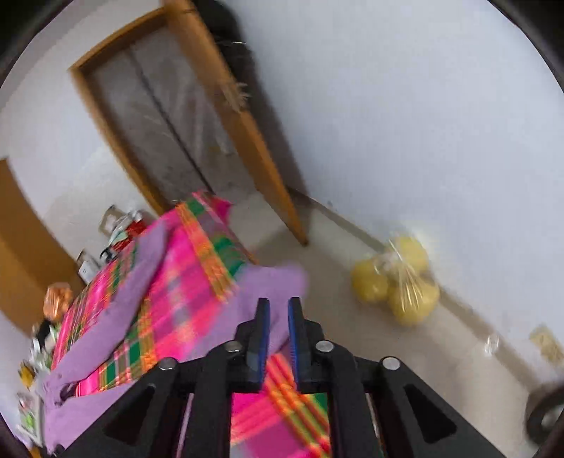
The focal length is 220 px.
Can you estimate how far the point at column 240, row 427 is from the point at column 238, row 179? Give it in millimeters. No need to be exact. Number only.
1971
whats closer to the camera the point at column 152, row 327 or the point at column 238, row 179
point at column 152, row 327
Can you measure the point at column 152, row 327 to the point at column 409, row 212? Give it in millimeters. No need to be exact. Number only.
764
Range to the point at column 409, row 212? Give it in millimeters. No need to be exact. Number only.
635
